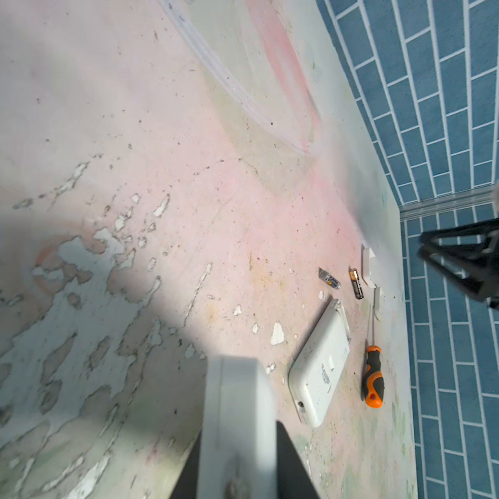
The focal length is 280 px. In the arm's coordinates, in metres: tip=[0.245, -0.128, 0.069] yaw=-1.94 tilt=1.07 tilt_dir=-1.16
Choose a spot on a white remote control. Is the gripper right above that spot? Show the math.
White remote control: at (238, 402)
Where the gripper would land: (134, 407)
Error right in the picture ~ -0.021 m (measured in the arm's xy plane; from this camera angle, the point appears right of the landing spot)
Error up in the picture ~ 0.015 m
Picture right, in the arm's axes = (cos(yaw), sin(yaw)) = (cos(-1.94), sin(-1.94)) = (-0.361, -0.933)
Picture up, in the arm's axes = (-sin(yaw), cos(yaw)) = (0.933, -0.361)
Move = error right * picture right + error up * picture up = -0.021 * (-0.361, -0.933) + 0.015 * (0.933, -0.361) = (0.022, 0.014) m
Goal = tip + move = (0.245, -0.128) + (0.022, 0.014) = (0.267, -0.114) m
Length of the move = sqrt(0.022**2 + 0.014**2) = 0.026 m
Lined up (within 0.02 m)? 0.026 >= 0.02, so no
